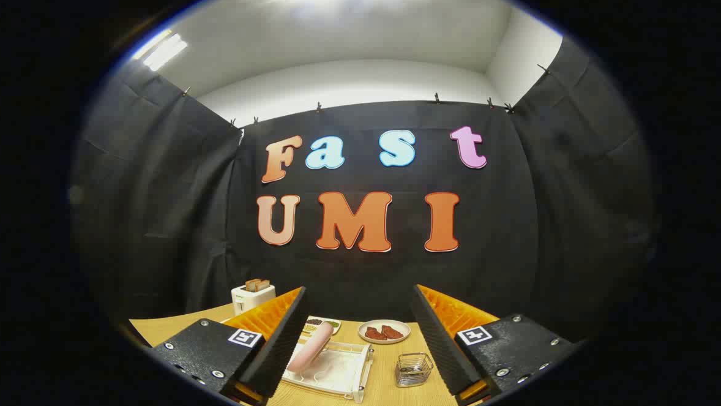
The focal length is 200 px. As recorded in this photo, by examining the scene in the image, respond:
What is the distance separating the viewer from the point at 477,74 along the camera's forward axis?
1171mm

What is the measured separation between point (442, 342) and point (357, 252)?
2.582 ft

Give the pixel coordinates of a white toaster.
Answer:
(253, 296)

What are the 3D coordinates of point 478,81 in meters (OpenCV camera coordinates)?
(0.981, -1.173, 1.140)

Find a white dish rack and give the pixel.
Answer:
(335, 370)

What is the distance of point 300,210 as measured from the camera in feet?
3.073

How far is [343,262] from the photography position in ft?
2.735

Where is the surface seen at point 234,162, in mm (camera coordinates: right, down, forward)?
(-840, -314, 1121)

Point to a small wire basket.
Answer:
(413, 370)

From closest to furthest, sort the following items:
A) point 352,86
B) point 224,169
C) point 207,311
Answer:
1. point 207,311
2. point 224,169
3. point 352,86

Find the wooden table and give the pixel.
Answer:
(390, 401)

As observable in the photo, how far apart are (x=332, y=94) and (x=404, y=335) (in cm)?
163.5

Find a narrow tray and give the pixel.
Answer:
[323, 323]

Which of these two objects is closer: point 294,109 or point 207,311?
point 207,311

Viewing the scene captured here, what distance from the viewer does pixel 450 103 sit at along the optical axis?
0.950 m

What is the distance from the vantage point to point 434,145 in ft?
2.946

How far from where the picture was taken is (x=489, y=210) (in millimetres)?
771

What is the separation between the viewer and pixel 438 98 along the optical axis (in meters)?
1.034

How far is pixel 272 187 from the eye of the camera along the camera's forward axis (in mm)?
1005

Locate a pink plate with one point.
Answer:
(311,347)

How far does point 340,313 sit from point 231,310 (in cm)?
49.6

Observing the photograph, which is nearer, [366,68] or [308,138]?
[308,138]

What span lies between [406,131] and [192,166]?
118.7 centimetres
